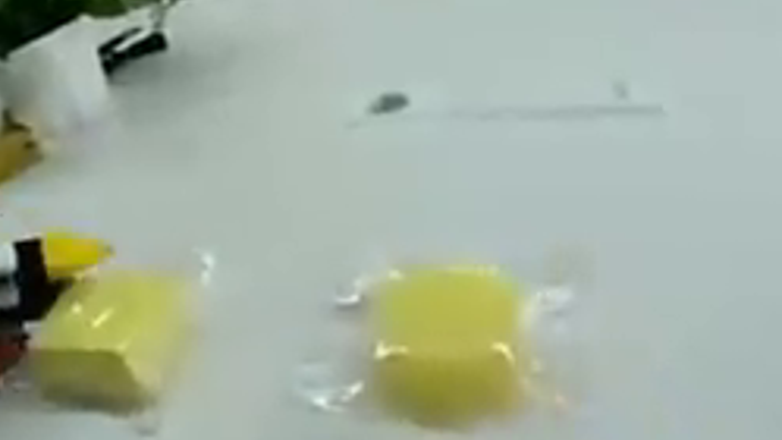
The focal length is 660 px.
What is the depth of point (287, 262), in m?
0.452
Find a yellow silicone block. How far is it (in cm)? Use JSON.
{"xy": [447, 322], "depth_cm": 31.5}
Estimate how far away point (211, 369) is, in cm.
39.1
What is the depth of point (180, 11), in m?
1.176
